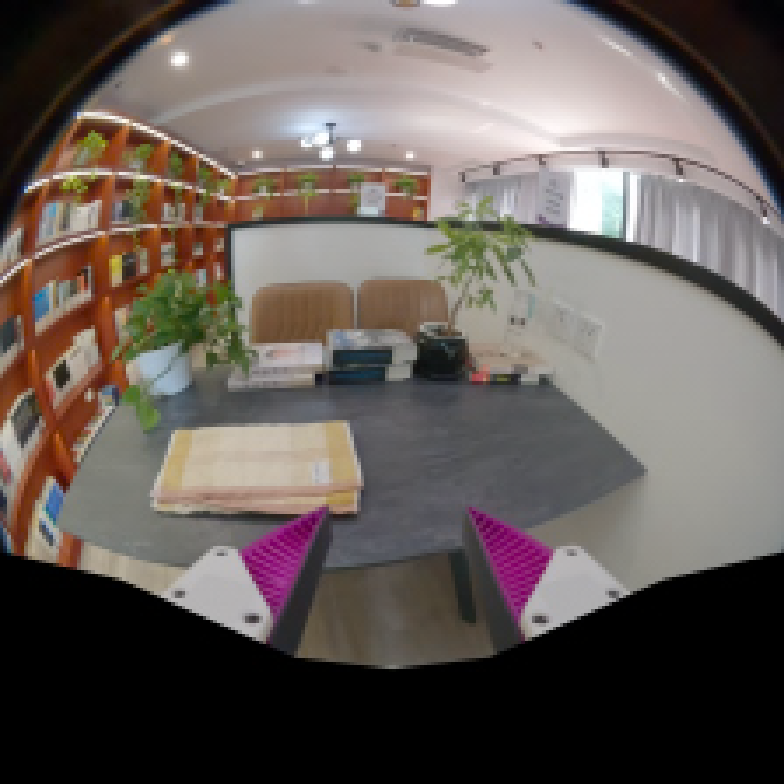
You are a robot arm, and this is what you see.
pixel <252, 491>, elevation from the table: 2.1 cm
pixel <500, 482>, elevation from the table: 0.0 cm
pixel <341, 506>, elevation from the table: 1.5 cm
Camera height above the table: 35.0 cm
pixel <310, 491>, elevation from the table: 1.9 cm
